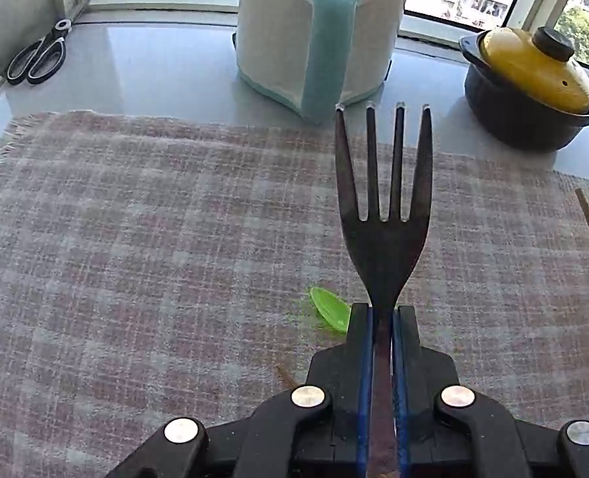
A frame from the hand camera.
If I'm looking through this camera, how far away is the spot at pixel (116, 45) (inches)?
17.8 inches
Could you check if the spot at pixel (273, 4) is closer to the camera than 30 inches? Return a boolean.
true
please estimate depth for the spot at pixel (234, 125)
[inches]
14.9 inches
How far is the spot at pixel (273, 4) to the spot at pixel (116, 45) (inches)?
10.4 inches
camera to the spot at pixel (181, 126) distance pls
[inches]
14.5 inches
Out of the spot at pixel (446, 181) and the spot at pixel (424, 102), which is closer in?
the spot at pixel (446, 181)
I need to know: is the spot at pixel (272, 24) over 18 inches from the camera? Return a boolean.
false
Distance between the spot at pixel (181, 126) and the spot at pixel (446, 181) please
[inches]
10.1 inches
